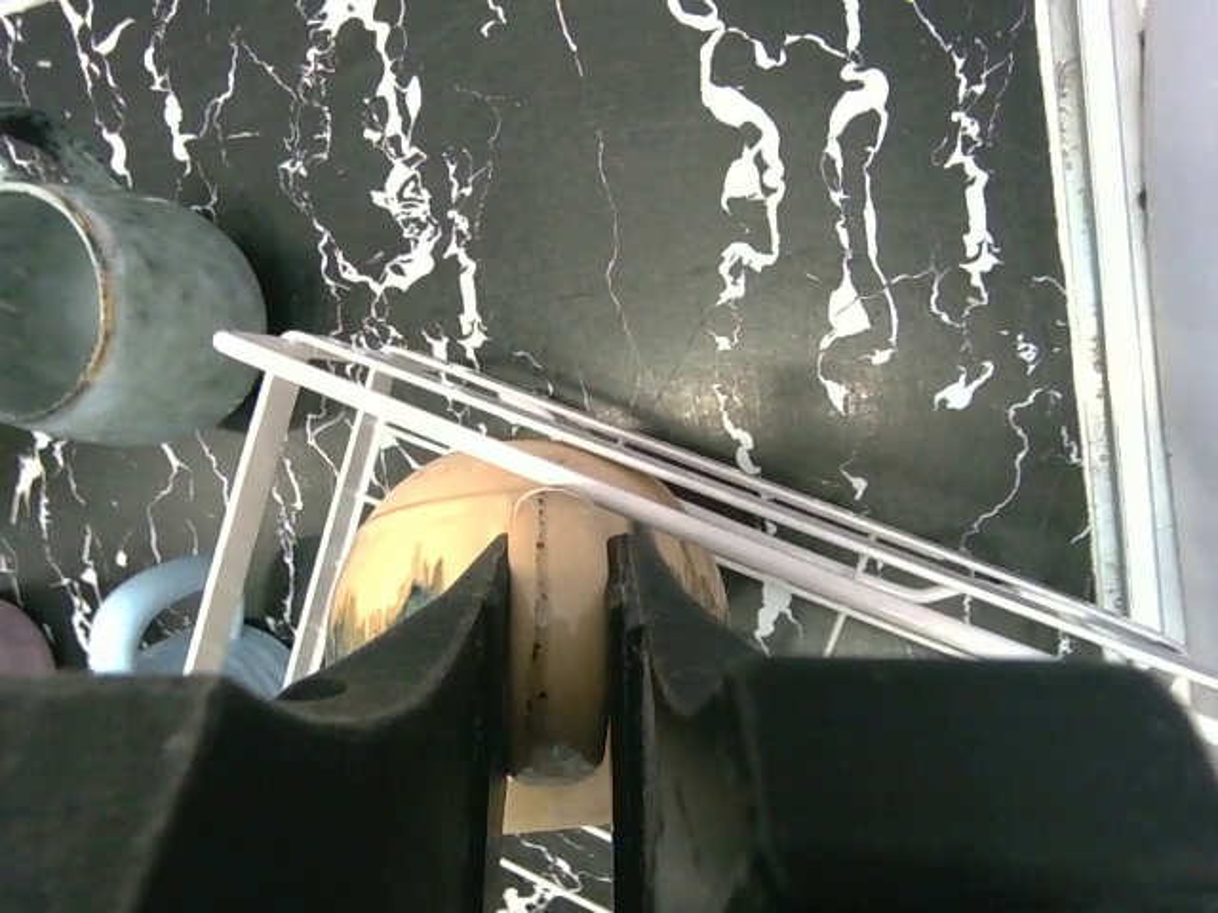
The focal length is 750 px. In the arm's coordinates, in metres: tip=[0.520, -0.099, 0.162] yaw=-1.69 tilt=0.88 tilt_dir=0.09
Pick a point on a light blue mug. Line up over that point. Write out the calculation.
Light blue mug: at (255, 660)
Going straight down, the gripper lands at: (569, 547)
Gap right in the picture ≈ -0.173 m
Gap up in the picture ≈ -0.069 m
Picture right, in the arm's axes = (cos(yaw), sin(yaw)) = (cos(-1.69), sin(-1.69)) = (-0.119, -0.993)
Picture up, in the arm's axes = (-sin(yaw), cos(yaw)) = (0.993, -0.119)
Move = gap right × picture right + gap up × picture up = -0.173 × (-0.119, -0.993) + (-0.069) × (0.993, -0.119) = (-0.048, 0.180) m
New position = tip + move = (0.520, -0.099) + (-0.048, 0.180) = (0.472, 0.081) m
Distance to move = √((-0.048)² + 0.180²) = 0.186 m
Lined up before moving (within 0.02 m)? 0.186 ≥ 0.02, so no
